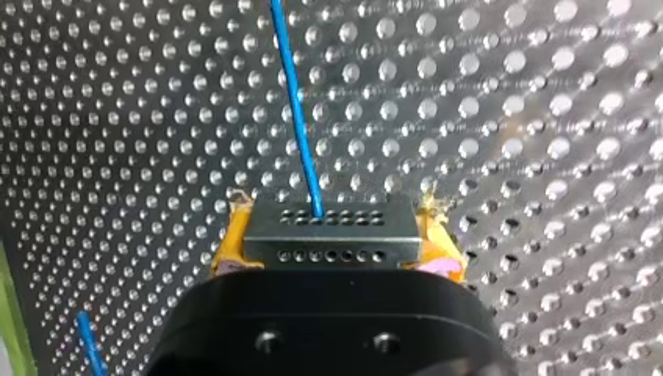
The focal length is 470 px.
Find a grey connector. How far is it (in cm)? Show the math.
Pixel: (327, 243)
Edges: (242, 235), (417, 231)
Size in pixels = √((417 - 242)² + (235 - 231)²) = 175 px
True size ≈ 4.1 cm
Depth = focal length · true size / size in pixels = 470 · 4.1 / 175 = 11.0 cm
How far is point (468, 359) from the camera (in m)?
0.07
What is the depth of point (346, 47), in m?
0.24
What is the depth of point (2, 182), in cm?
40.3
